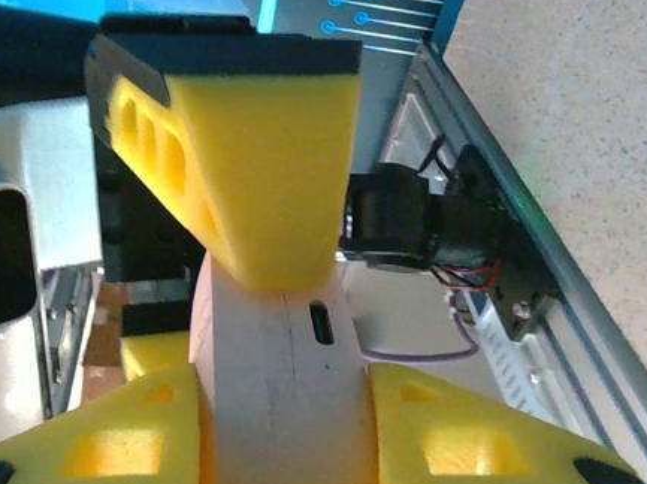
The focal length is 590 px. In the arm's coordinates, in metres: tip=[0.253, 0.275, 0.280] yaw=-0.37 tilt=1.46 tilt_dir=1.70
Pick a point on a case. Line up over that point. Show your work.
Case: pixel (280, 336)
Where the gripper would land: right of the picture
Offset right in the picture ≈ 0.010 m, after correcting for the viewing angle (in raw pixels, the point is left of the landing spot)
Offset up in the picture ≈ 0.006 m
Picture right, in the arm's axes = (cos(yaw), sin(yaw)) = (cos(-0.37), sin(-0.37)) = (0.932, -0.362)
Picture up, in the arm's axes = (-sin(yaw), cos(yaw)) = (0.362, 0.932)
Move = offset right × picture right + offset up × picture up = 0.010 × (0.932, -0.362) + 0.006 × (0.362, 0.932) = (0.011, 0.002) m
Target = tip + move = (0.253, 0.275) + (0.011, 0.002) = (0.264, 0.277) m
Distance to move = √(0.011² + 0.002²) = 0.011 m
Lined up before the move (within 0.02 m)? 0.011 < 0.02, so yes
